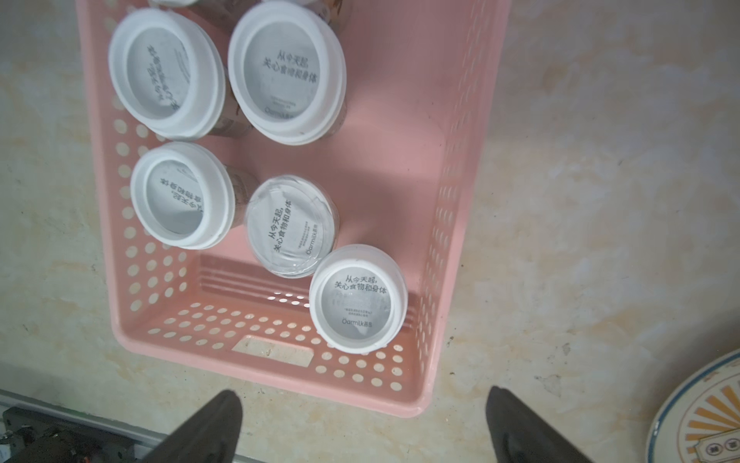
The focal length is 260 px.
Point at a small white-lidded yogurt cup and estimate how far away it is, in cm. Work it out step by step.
Position in the image: (358, 293)
Opposite edges: (309, 299), (407, 299)
Span in the image = 407 - 309 = 98 px
Real span ≈ 6.6 cm
Depth = focal length × real span / span in the image = 260 × 6.6 / 98 = 17.5 cm
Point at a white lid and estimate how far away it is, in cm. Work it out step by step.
Position in the image: (283, 44)
Opposite edges: (229, 72), (346, 72)
Span in the image = 346 - 229 = 117 px
Real span ≈ 6.9 cm
Depth = focal length × real span / span in the image = 260 × 6.9 / 117 = 15.3 cm
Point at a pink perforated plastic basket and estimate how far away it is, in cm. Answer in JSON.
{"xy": [394, 169], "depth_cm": 22.7}
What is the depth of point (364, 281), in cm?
17.2
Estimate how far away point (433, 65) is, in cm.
20.6
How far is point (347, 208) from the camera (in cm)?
24.1
